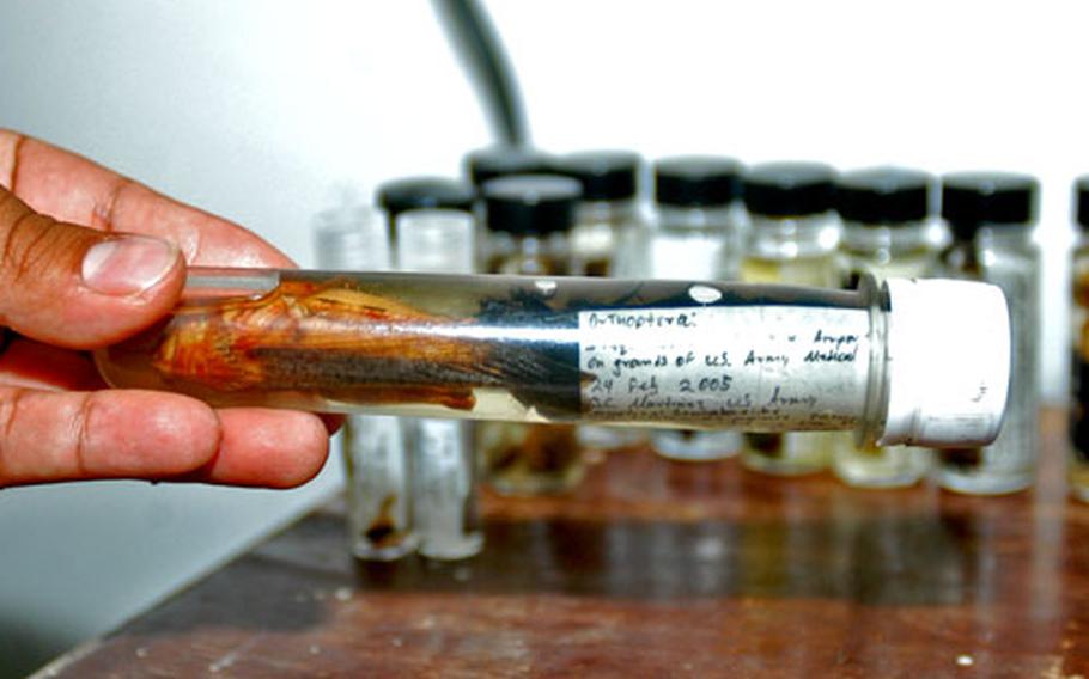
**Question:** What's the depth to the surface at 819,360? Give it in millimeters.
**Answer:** 345

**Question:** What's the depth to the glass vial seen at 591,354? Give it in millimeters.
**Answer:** 348

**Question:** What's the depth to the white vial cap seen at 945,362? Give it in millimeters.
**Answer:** 340

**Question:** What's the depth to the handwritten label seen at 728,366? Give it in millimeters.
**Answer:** 346

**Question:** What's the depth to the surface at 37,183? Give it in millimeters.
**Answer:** 416

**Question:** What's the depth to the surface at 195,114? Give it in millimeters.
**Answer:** 461

